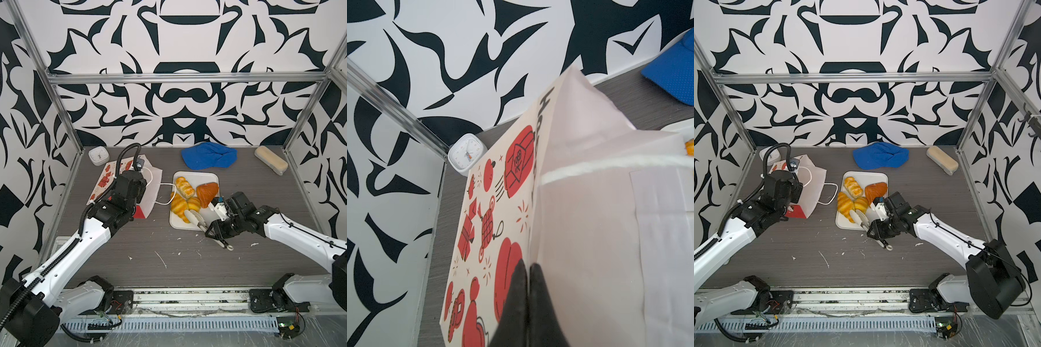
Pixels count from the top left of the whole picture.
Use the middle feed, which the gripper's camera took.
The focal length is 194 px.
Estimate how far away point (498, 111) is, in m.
0.56
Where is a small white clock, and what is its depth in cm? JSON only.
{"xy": [466, 153], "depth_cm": 49.2}
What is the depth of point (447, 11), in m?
0.38
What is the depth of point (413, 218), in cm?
49.5
